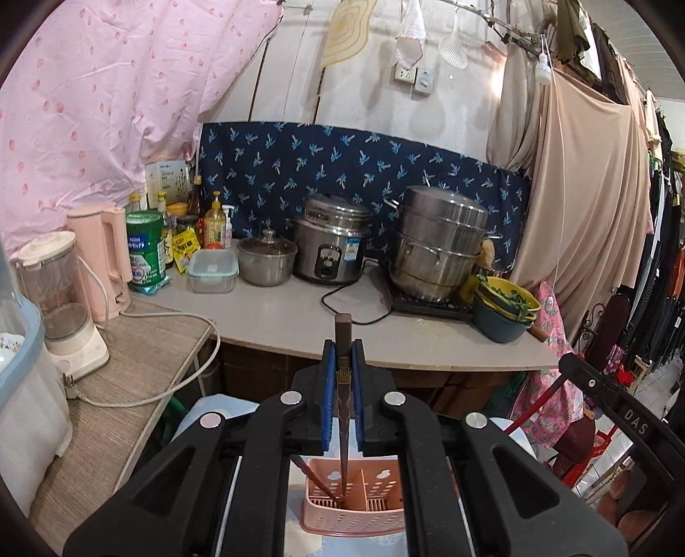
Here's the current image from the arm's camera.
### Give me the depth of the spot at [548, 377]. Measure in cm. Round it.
70 centimeters.

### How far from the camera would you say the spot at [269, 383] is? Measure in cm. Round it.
74 centimeters.

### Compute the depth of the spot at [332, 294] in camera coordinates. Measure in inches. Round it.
31 inches.

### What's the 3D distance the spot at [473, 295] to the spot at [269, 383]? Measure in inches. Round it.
28 inches.

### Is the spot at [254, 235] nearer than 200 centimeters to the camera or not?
Yep.

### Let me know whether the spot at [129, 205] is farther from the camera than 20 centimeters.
Yep.

